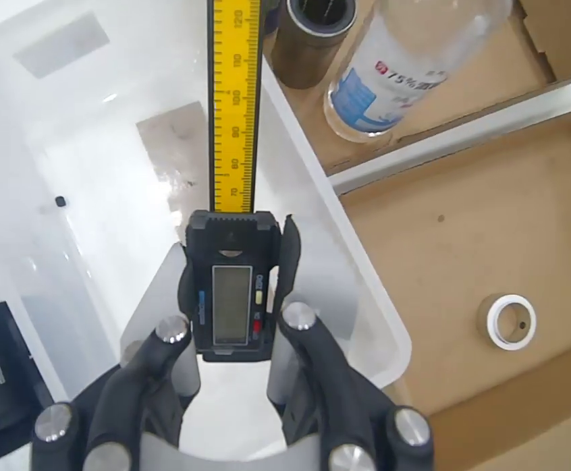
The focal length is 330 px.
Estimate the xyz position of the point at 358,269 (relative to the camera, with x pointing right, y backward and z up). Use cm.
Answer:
(4.2, -19.3, -2.0)

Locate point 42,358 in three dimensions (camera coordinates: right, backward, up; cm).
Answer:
(-13.4, -15.5, -6.8)

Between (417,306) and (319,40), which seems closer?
(319,40)

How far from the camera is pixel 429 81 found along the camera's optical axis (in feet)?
0.673

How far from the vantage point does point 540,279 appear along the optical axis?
0.326 metres

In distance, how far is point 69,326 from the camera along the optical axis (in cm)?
19.8

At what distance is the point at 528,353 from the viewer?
0.318m

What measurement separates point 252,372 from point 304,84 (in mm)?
252

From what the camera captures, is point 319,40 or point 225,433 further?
point 225,433

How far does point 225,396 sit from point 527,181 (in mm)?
341

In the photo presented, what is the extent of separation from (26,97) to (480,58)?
401 millimetres

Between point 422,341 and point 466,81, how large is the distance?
0.802 ft

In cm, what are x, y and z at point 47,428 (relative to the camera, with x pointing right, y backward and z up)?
(-4.9, -5.7, -4.1)

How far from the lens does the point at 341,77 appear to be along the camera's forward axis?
25.0cm

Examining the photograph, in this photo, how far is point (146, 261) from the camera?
0.259m

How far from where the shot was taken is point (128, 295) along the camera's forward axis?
0.254 metres

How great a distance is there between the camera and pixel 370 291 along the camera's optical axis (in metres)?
0.192

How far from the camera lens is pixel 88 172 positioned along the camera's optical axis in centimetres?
25.6

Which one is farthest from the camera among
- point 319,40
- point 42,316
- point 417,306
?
point 417,306

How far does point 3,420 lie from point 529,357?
37.37 inches

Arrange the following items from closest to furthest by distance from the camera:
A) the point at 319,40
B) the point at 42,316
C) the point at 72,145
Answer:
the point at 42,316
the point at 319,40
the point at 72,145

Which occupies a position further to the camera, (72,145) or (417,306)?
(417,306)

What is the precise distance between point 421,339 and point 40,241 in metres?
0.322
